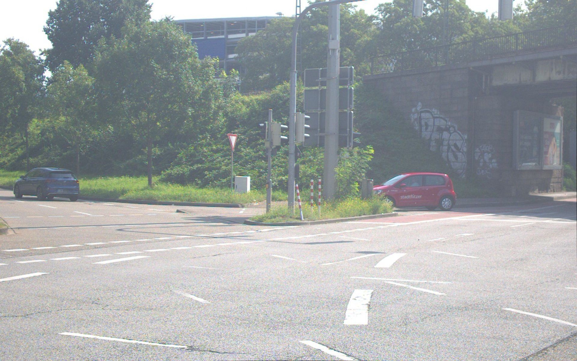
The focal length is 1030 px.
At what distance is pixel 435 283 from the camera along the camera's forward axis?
14674 mm

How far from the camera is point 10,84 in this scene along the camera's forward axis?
251ft

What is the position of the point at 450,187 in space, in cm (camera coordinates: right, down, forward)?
(628, 42, 3938)

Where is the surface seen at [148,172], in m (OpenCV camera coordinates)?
(-8.23, -0.25, 61.18)

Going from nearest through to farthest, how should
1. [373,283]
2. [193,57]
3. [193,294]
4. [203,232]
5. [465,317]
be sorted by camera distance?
[465,317], [193,294], [373,283], [203,232], [193,57]

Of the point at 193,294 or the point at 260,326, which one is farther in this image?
the point at 193,294

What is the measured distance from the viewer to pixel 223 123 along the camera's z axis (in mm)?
51357

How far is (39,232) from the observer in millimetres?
24581

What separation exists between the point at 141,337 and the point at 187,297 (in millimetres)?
3038

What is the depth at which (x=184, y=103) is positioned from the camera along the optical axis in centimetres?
5025

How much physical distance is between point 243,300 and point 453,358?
4.19 metres

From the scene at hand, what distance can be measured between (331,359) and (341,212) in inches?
900

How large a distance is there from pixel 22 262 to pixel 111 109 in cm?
3245

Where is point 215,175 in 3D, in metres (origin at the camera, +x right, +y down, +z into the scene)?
(-3.41, -0.06, 49.70)

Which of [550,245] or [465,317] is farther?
[550,245]

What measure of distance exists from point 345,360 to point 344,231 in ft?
57.6

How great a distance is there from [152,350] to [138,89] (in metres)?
40.4

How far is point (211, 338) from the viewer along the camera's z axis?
392 inches

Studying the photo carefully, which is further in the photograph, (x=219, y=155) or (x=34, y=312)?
(x=219, y=155)

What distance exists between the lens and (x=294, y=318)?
37.0 ft

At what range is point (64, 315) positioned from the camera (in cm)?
1146

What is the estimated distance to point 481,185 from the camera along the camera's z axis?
4825cm

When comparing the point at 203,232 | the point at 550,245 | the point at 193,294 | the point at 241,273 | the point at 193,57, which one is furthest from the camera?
the point at 193,57
